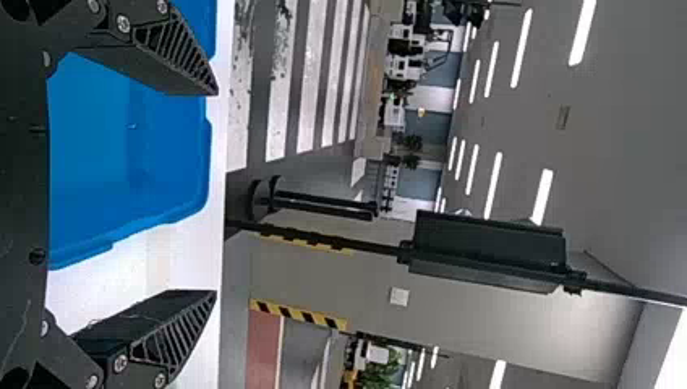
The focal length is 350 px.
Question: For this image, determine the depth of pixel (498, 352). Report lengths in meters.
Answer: approximately 2.475 meters

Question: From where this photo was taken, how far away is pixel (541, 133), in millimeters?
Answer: approximately 4482 millimeters

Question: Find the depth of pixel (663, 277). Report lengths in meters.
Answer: approximately 2.095 meters

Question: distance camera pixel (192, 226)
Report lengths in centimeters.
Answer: approximately 58.5 centimeters

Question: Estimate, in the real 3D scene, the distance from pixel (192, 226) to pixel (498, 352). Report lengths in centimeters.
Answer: approximately 256.2 centimeters

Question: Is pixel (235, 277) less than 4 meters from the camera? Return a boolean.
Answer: true

